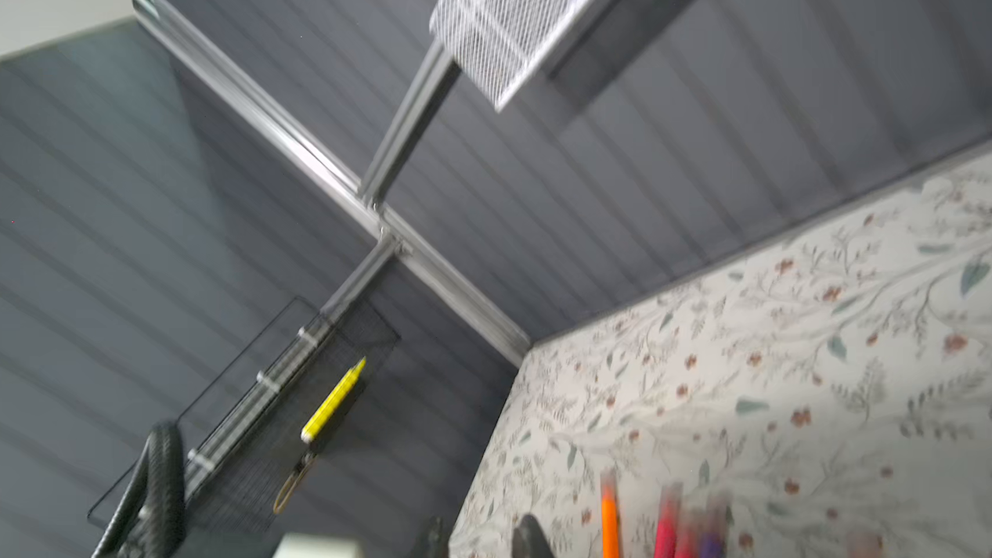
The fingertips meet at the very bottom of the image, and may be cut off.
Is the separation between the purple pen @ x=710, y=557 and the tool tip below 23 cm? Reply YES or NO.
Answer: NO
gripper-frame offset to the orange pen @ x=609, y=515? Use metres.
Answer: Go 0.137 m to the right, 0.274 m down and 0.215 m forward.
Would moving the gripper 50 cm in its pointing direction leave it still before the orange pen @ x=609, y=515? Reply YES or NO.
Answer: NO
